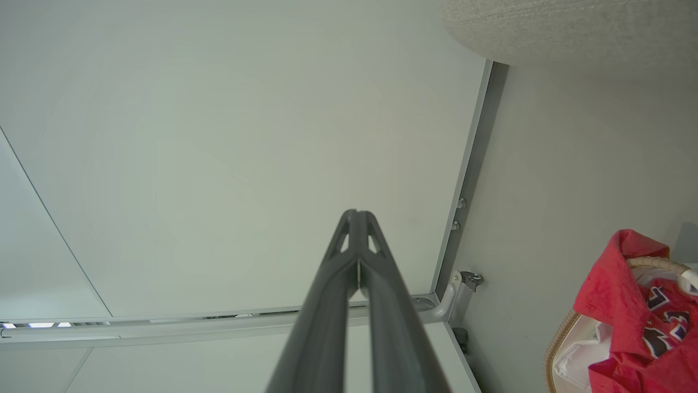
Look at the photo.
**Between pixel (477, 377) and pixel (524, 293), which is further from where the shot was taken?**
Pixel (477, 377) is the farther one.

**How much distance separates the camera from pixel (180, 185)? Measure in cm. A rough figure will do.**
That's 70 cm.

**What is the distance between the camera and pixel (292, 308)? Measure in cm. A rough figure will do.**
Close to 98 cm.

